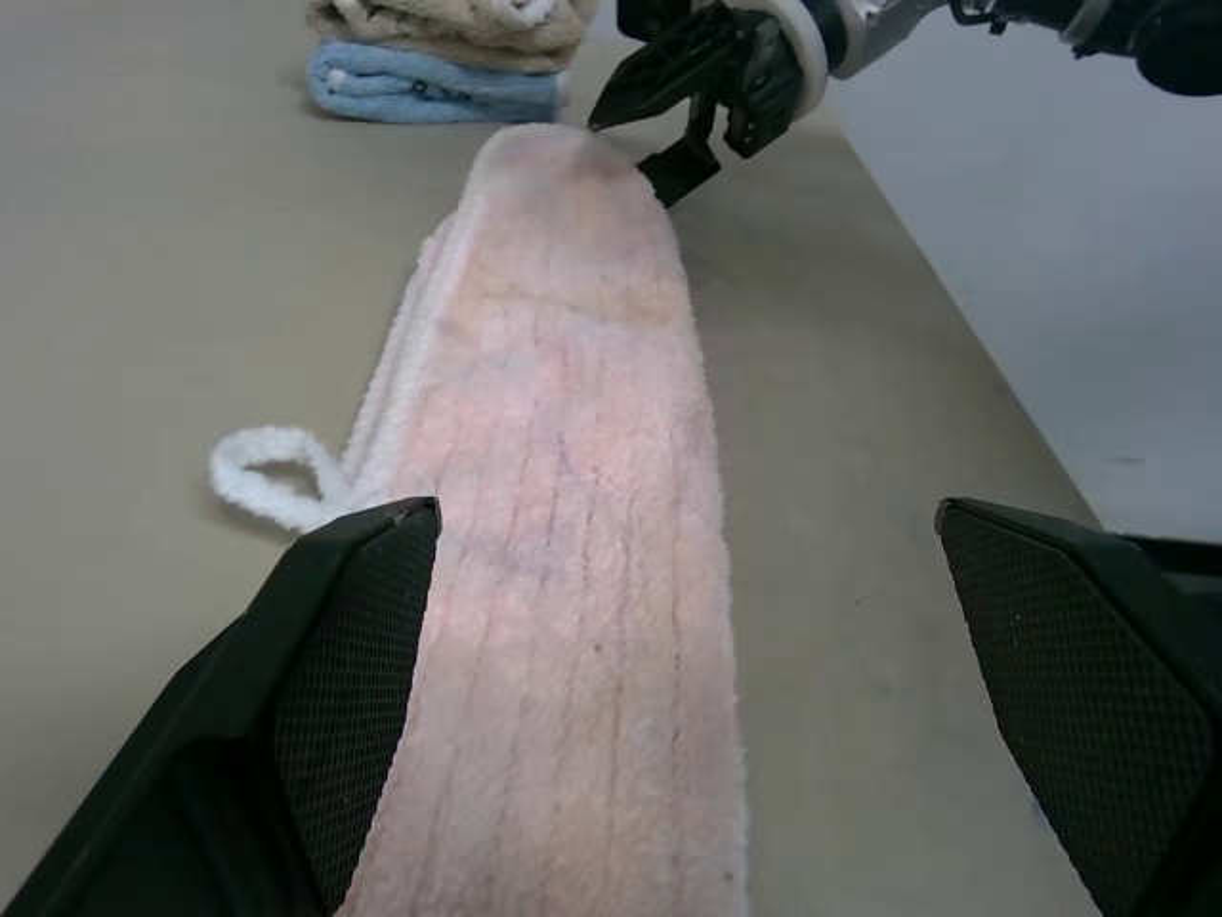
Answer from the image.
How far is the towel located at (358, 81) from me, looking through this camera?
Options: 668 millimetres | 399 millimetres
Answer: 399 millimetres
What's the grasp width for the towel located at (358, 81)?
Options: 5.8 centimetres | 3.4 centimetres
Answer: 3.4 centimetres
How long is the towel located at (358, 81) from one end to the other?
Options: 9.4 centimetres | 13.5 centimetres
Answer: 13.5 centimetres
